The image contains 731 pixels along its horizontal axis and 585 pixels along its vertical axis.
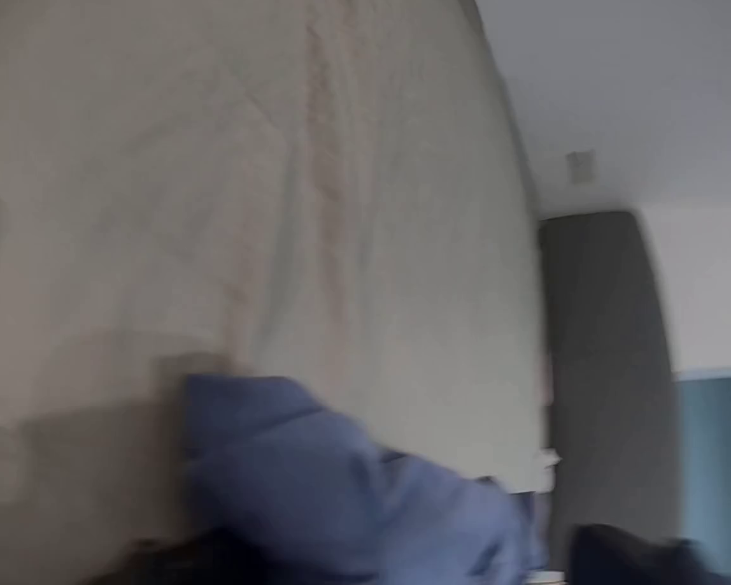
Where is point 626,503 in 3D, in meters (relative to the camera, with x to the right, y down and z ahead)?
(0.803, 0.623, 0.778)

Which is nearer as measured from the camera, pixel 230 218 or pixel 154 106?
pixel 154 106

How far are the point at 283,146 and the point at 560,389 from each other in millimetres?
1257

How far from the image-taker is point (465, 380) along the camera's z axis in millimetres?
302

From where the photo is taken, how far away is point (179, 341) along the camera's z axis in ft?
0.28

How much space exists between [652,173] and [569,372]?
0.98 meters

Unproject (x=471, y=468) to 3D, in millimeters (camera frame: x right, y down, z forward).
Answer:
(99, 165, 302)

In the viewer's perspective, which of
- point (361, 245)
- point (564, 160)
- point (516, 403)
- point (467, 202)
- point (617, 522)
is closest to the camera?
point (361, 245)

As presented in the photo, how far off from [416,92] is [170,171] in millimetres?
246

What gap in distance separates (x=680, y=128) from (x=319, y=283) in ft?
5.38

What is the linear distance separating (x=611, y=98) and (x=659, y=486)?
1380 mm

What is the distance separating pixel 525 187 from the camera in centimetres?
116.2

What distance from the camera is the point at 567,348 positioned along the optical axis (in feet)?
3.83

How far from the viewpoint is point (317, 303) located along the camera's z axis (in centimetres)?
13.9

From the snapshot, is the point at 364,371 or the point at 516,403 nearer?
the point at 364,371

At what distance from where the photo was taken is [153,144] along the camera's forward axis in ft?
0.28

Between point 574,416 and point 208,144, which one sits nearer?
point 208,144

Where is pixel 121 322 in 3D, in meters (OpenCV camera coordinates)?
(-0.057, 0.004, 0.073)

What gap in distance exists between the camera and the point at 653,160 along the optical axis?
115.4cm

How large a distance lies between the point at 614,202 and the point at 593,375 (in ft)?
2.87

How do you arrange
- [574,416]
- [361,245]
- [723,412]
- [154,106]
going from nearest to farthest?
1. [154,106]
2. [361,245]
3. [574,416]
4. [723,412]

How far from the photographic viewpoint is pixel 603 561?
0.06m

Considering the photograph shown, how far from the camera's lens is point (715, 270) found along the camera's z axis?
1043 millimetres
